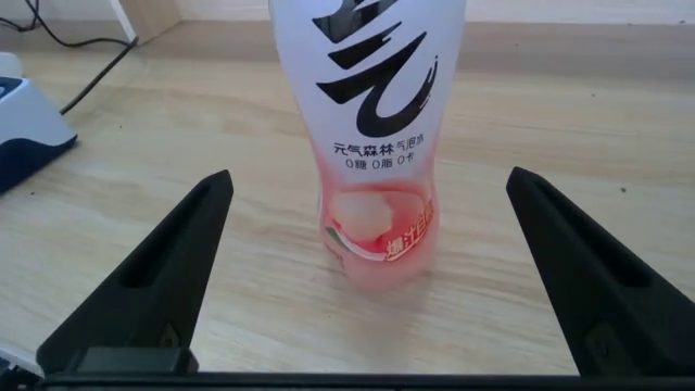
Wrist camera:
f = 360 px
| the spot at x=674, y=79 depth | 0.325 m |
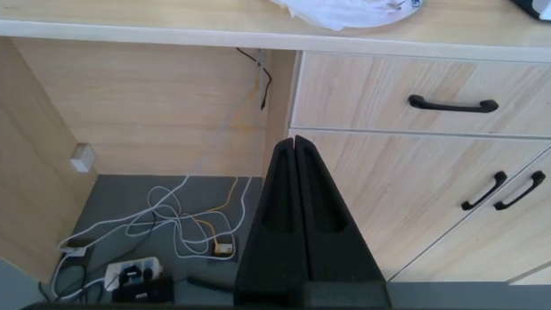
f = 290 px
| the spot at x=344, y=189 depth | 0.562 m |
